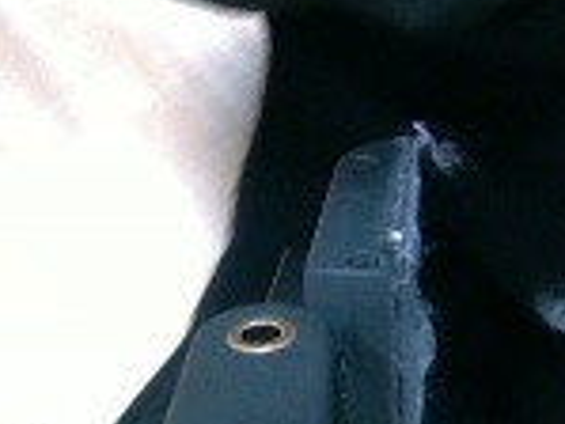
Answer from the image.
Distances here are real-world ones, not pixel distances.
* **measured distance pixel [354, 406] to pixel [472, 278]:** 3.8 centimetres
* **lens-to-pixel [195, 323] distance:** 13.5 centimetres
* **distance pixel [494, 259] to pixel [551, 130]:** 1.9 centimetres
